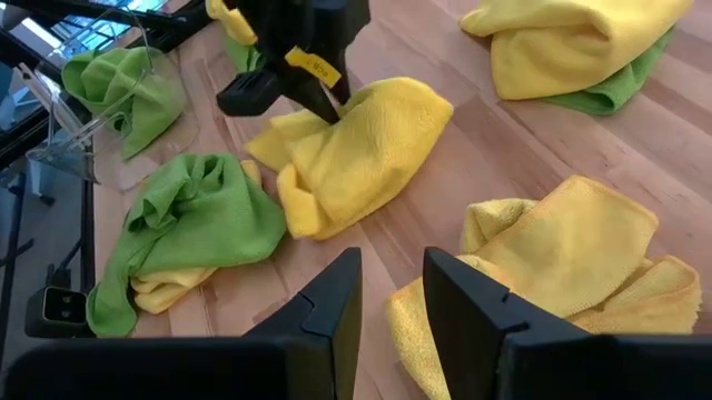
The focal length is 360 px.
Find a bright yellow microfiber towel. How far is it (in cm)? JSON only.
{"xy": [347, 162], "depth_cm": 32.4}
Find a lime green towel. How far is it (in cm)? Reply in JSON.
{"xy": [596, 100], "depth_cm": 31.2}
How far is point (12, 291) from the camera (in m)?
1.919
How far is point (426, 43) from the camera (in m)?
0.426
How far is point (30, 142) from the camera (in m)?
0.663
